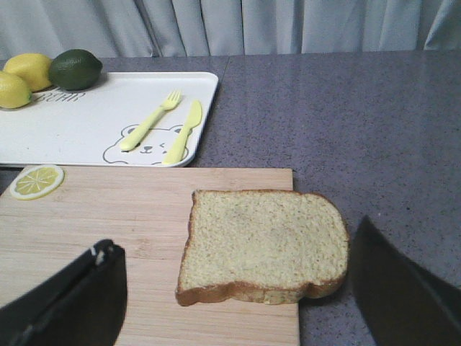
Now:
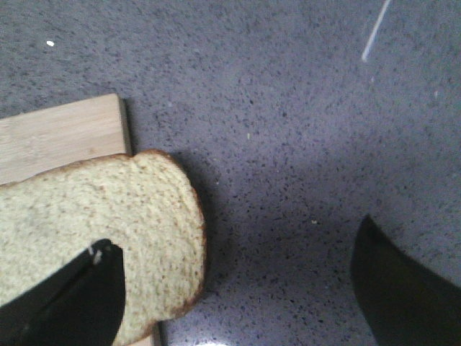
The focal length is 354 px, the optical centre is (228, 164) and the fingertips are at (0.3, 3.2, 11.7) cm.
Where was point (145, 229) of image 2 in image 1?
[307, 232]
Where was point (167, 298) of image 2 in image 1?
[319, 273]
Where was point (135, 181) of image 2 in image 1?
[304, 206]
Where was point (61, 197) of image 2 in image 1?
[256, 203]
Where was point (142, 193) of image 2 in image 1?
[308, 213]
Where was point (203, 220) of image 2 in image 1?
[349, 238]
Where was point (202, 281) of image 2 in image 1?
[344, 271]
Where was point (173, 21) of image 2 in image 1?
[329, 145]
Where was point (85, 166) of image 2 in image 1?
[273, 192]
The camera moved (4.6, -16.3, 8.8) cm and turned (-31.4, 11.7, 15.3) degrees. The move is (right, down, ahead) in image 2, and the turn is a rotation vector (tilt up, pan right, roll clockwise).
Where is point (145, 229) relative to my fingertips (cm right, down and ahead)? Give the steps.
In image 1: (307, 232)
Lens distortion: small
Without the rotation = (307, 232) rotated by (31.4, -11.7, -15.3) degrees = (223, 19)
Disparity in y = 19 − 229 = -210 px
Pixels from centre = 19 − 164 = -145 px
Depth = (focal length × move down − pixels from centre × move ahead) ÷ disparity = (354 × (-16.3) − (-145) × 8.8) ÷ (-210) = (-5770.2 − (-1276)) ÷ (-210) = -4494.2 ÷ (-210) = 21.4 cm
Right of the camera = (x − centre x) × depth ÷ focal length = (145 − 228) × 21.4 ÷ 354 = -5.0 cm
Down from the camera = (y − centre y) × depth ÷ focal length = (229 − 164) × 21.4 ÷ 354 = 3.9 cm
Offset = (right, down, depth) − fingertips = (-5.0, 3.9, 21.4) − (0.3, 3.2, 11.7) = (-5.3, 0.7, 9.7) cm
Between the fingers? no
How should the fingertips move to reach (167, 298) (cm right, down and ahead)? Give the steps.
In image 1: (319, 273)
Lens distortion: small
Without the rotation = (319, 273) rotated by (31.4, -11.7, -15.3) degrees = (242, 58)
Disparity in y = 58 − 298 = -240 px
Pixels from centre = 58 − 164 = -106 px
Depth = (focal length × move down − pixels from centre × move ahead) ÷ disparity = (354 × (-16.3) − (-106) × 8.8) ÷ (-240) = (-5770.2 − (-932.8)) ÷ (-240) = -4837.4 ÷ (-240) = 20.2 cm
Right of the camera ≈ -3.4 cm
Down from the camera ≈ 7.5 cm
Offset = (right, down, depth) − fingertips = (-3.4, 7.5, 20.2) − (0.3, 3.2, 11.7) = (-3.7, 4.3, 8.5) cm
Between the fingers? no
